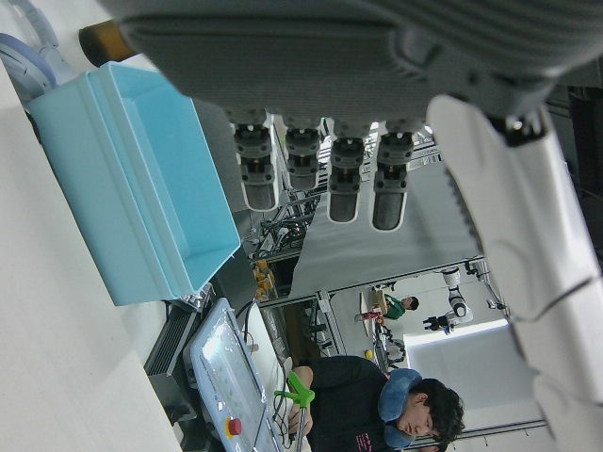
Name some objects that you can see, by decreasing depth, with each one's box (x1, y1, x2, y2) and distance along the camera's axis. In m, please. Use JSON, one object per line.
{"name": "brown cylinder", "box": [78, 20, 138, 67], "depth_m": 0.819}
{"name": "blue headphones", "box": [0, 0, 73, 104], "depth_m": 0.576}
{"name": "light blue plastic bin", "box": [29, 63, 240, 305], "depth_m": 0.556}

